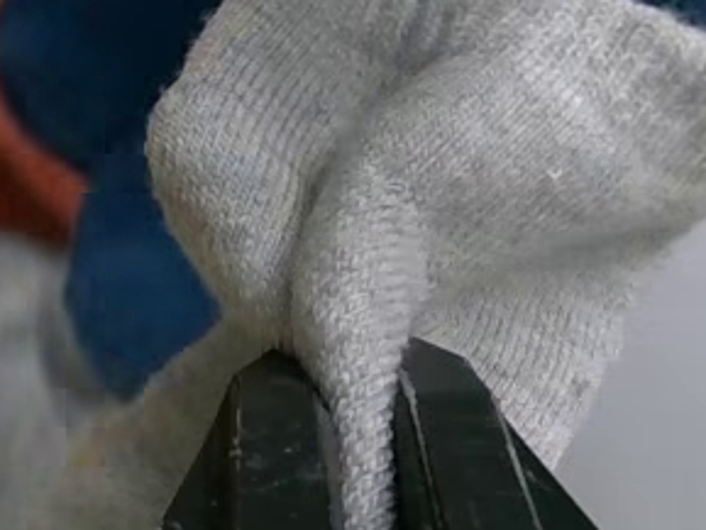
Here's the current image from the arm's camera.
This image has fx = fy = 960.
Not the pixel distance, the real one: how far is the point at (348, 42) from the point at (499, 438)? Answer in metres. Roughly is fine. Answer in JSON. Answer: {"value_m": 0.05}
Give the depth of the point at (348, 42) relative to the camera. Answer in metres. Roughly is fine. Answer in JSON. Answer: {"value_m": 0.10}
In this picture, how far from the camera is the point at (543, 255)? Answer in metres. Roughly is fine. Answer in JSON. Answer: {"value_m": 0.10}
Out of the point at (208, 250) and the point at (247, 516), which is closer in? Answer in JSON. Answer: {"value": "point at (247, 516)"}
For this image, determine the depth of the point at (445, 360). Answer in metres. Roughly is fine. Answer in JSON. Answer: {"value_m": 0.09}
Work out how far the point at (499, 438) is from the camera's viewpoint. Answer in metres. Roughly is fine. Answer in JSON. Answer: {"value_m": 0.07}
